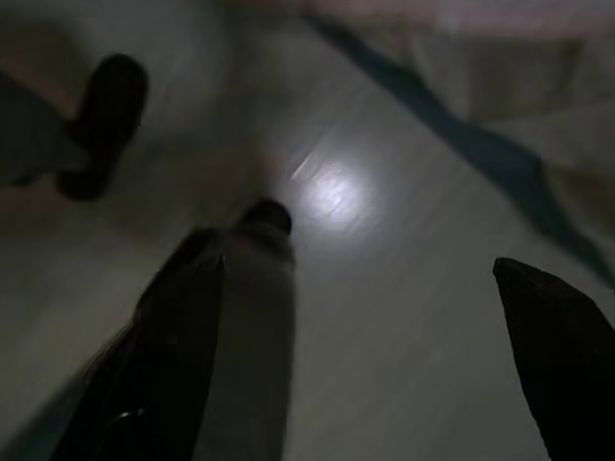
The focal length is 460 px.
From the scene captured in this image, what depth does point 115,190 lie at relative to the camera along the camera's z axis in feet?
1.94

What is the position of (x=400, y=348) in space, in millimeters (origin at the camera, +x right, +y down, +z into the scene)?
(130, 163, 641)

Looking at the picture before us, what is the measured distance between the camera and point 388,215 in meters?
0.61

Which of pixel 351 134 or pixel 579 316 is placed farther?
pixel 351 134

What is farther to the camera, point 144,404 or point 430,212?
point 430,212

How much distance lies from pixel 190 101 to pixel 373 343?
404 millimetres

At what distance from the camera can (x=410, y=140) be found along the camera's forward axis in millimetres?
598

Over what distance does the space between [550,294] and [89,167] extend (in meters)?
0.56

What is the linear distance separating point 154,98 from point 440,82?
369 millimetres

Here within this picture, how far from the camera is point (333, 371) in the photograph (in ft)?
2.11

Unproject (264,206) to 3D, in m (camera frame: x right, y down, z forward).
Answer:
(-0.054, -0.031, 0.581)

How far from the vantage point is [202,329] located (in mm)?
97

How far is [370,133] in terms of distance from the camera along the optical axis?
59.5 cm

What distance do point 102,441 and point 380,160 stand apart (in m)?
0.56

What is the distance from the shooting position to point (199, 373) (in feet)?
0.30

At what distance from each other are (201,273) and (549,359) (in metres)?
0.07

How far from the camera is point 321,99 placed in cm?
58.4

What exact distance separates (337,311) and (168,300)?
1.805 ft

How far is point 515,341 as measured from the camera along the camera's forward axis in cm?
9.8

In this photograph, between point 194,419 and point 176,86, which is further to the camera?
point 176,86

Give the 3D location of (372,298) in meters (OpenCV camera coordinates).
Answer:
(0.088, 0.091, 0.624)
